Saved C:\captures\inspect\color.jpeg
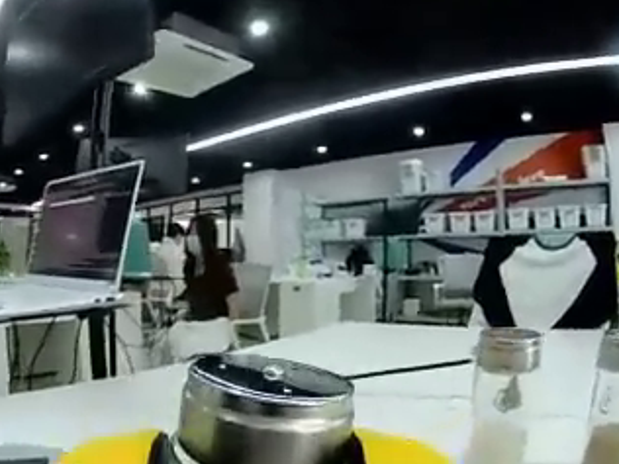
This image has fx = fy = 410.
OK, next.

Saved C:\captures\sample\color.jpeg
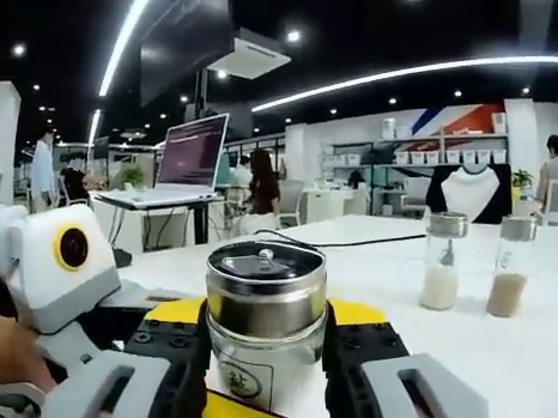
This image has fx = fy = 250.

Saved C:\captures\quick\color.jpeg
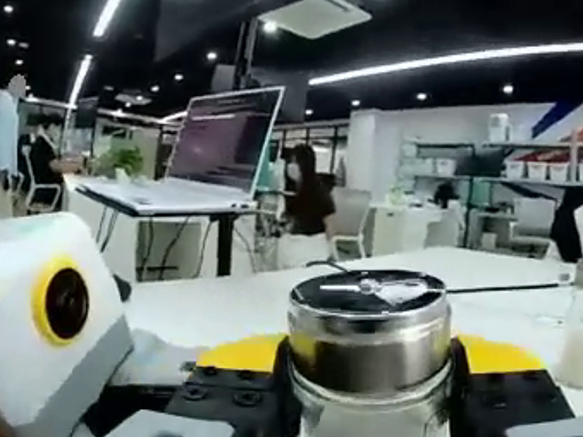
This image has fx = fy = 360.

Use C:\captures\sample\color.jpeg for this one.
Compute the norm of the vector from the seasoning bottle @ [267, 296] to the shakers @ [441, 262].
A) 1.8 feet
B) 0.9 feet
B
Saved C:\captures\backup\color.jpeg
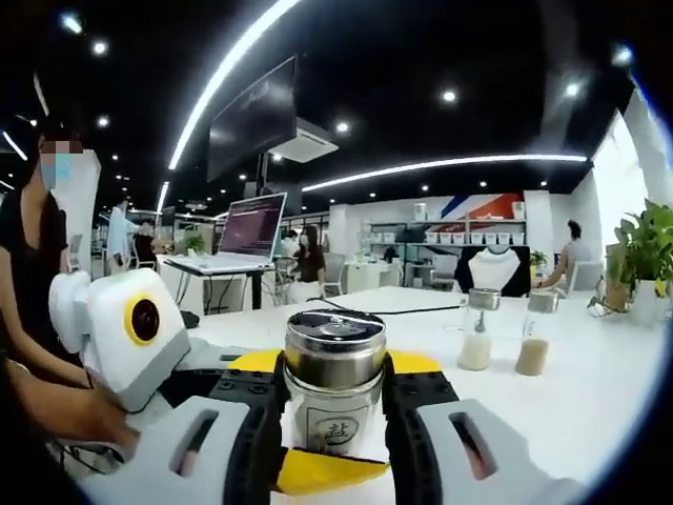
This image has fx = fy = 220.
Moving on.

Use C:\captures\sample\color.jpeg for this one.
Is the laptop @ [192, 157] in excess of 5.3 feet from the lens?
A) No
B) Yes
A
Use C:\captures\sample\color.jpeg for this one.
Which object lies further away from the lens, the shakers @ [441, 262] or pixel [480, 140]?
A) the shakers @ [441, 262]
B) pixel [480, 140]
B
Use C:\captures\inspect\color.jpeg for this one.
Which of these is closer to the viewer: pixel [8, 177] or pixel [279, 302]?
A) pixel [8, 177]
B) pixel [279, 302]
B
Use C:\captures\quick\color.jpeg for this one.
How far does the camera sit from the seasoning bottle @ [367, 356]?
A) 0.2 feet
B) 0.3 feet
B
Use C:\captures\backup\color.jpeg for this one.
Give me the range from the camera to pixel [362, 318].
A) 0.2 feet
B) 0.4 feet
B
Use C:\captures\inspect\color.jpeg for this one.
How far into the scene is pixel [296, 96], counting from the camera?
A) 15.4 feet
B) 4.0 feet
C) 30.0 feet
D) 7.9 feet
A
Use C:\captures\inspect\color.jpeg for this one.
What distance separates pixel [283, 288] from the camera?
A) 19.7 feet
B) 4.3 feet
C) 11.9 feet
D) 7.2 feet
C
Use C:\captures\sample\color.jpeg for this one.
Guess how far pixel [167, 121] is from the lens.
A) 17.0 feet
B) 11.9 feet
A
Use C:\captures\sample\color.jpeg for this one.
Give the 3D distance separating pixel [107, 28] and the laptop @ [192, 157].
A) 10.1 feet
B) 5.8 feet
A
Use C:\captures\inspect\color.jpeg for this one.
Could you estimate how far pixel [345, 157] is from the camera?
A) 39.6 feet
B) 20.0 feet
B
